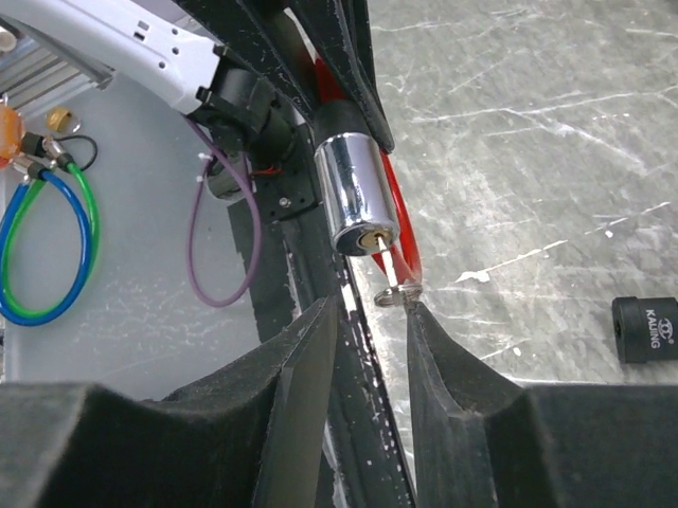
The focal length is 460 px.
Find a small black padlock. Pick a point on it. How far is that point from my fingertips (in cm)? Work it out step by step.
Where the fingertips would meet: at (368, 309), depth ≈ 14.9 cm
Small black padlock: at (655, 328), depth ≈ 38.2 cm
Ahead = object depth - fingertip depth = 38.2 - 14.9 = 23.3 cm
Right of the fingertips ≈ 23.1 cm
Down from the fingertips ≈ 4.6 cm
Straight-line distance = √(ahead² + right² + down²) = √(23.3² + 23.1² + 4.6²) = 33.1 cm
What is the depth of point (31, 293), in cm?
63.4
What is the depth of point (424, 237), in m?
0.493
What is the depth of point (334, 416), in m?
0.467
